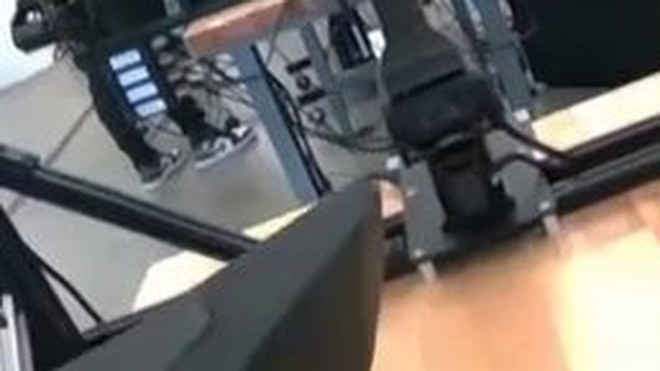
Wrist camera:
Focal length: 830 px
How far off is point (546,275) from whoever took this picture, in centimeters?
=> Approx. 60.8 cm
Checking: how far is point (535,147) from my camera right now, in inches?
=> Approx. 27.6 in
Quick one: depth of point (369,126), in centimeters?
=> Approx. 275.3 cm
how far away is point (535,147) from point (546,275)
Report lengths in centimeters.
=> Approx. 13.7 cm
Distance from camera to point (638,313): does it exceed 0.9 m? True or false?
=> False
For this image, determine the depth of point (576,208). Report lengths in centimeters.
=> Approx. 65.9 cm
